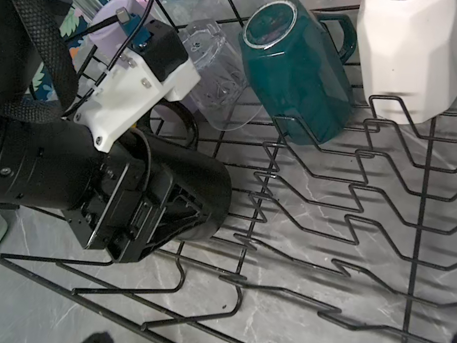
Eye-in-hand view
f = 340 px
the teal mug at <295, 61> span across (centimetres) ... 9.0
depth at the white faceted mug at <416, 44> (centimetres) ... 23.4
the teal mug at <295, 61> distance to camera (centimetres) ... 25.8
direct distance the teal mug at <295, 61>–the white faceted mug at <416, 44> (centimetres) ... 8.5
